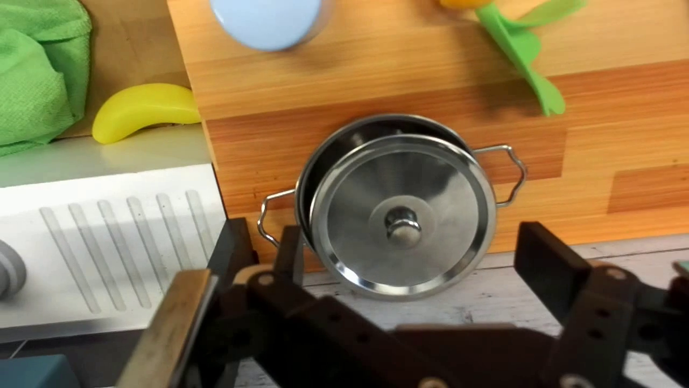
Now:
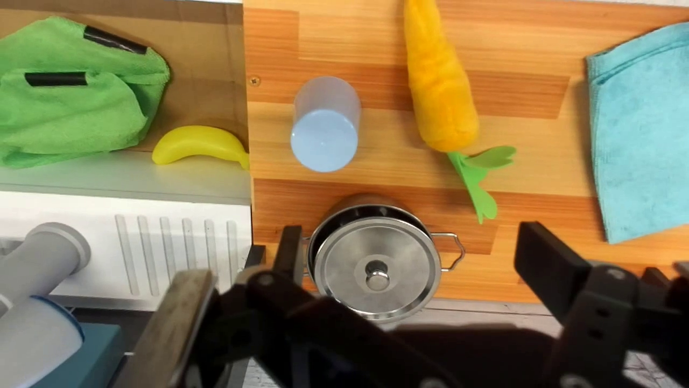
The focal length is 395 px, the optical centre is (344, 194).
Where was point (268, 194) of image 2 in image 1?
[231, 141]
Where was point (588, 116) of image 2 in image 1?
out of view
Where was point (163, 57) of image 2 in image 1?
out of view
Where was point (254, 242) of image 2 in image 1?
[229, 215]
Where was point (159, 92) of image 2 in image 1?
[84, 49]
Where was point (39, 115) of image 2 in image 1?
out of view
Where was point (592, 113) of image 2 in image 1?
out of view
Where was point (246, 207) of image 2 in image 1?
[207, 166]
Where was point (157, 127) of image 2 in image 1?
[97, 100]
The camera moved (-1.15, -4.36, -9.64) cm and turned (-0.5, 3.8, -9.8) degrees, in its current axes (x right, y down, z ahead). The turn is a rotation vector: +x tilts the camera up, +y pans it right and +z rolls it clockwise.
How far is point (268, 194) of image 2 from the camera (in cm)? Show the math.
In image 1: (231, 141)
Lens distortion: small
Corrected for the turn = (231, 141) rotated by (0.5, -3.8, 9.8) degrees = (213, 115)
Shift in y = 115 − 194 = -79 px
Pixels from centre = 115 − 194 = -79 px
Depth = (focal length × move down − pixels from centre × move ahead) ÷ shift = (395 × (-4.36) − (-79) × (-9.64)) ÷ (-79) = (-1722.2 − 761.56) ÷ (-79) = -2483.76 ÷ (-79) = 31.4 cm
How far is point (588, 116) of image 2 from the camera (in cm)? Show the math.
In image 1: out of view, so can't triangulate
Estimated depth ≈ 28.5 cm
